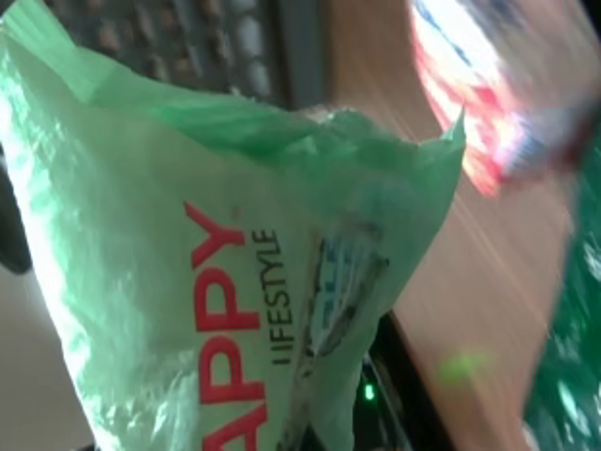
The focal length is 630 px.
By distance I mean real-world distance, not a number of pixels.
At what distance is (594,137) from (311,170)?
0.10m

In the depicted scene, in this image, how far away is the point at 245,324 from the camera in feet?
0.22

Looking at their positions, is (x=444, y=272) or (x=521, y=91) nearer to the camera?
(x=521, y=91)

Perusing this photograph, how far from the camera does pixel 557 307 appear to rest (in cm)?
20.6

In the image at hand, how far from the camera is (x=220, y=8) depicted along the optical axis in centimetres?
39.1

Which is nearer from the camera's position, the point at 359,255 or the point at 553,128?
the point at 359,255

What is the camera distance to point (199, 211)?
2.77 inches

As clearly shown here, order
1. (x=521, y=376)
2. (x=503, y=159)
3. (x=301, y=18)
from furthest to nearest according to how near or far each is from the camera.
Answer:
1. (x=301, y=18)
2. (x=521, y=376)
3. (x=503, y=159)

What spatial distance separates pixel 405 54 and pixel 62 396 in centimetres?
368.8

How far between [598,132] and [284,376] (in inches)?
4.77

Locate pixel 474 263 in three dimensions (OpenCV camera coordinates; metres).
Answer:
(0.077, 0.017, 0.294)

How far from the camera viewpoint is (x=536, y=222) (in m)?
0.23

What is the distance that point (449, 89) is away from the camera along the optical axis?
6.83 inches

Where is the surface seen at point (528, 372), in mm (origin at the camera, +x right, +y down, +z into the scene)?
(93, 61, 273)

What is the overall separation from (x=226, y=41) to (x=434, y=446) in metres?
0.31

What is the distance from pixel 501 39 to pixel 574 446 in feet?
0.47

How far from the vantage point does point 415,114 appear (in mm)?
307

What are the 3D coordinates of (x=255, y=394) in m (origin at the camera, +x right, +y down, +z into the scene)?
(-0.005, 0.017, 0.065)

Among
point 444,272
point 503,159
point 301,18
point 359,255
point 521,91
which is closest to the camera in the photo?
point 359,255

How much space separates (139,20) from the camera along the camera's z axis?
37.2cm

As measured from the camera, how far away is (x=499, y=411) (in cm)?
32.4

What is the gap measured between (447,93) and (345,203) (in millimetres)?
103
